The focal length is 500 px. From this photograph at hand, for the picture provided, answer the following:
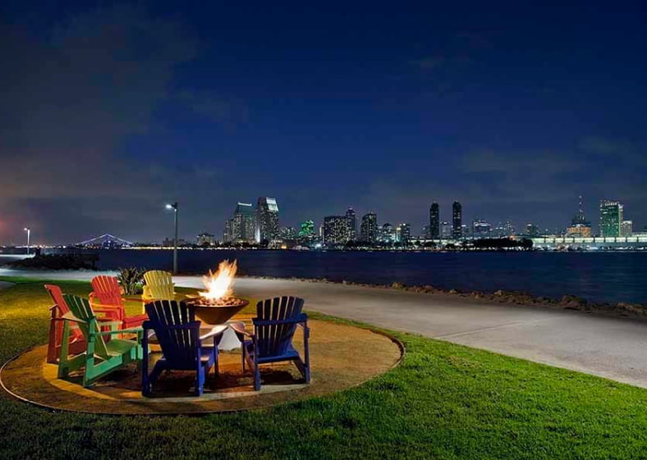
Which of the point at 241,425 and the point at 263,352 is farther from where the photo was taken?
the point at 263,352

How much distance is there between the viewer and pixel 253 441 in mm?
3820

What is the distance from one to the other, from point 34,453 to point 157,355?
3.23 metres

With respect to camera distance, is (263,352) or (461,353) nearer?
(263,352)

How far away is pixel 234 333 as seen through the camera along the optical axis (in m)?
6.83

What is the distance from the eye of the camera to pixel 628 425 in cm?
422

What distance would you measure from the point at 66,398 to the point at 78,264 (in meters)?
40.0

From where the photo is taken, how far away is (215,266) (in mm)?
74500

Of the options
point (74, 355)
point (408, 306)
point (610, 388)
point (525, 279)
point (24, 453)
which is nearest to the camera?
point (24, 453)

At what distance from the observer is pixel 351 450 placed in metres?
3.69

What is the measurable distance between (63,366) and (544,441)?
16.2 feet

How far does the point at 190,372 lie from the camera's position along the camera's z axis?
6.01 meters

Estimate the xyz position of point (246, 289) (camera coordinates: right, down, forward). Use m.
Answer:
(-2.58, 2.02, 16.78)

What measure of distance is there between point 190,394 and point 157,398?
0.32 meters

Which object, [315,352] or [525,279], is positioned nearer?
[315,352]

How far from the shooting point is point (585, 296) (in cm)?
3478

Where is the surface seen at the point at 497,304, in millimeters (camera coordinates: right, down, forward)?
(4424, 1895, 12641)

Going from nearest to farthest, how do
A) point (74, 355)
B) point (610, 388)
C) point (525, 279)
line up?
point (610, 388) < point (74, 355) < point (525, 279)

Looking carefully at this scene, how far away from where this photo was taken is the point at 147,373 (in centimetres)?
499

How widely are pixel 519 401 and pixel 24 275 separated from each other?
26.2m

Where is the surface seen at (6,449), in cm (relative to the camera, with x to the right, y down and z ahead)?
(-233, 162, 366)

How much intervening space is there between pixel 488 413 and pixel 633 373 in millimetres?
2675

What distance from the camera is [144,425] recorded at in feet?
13.6
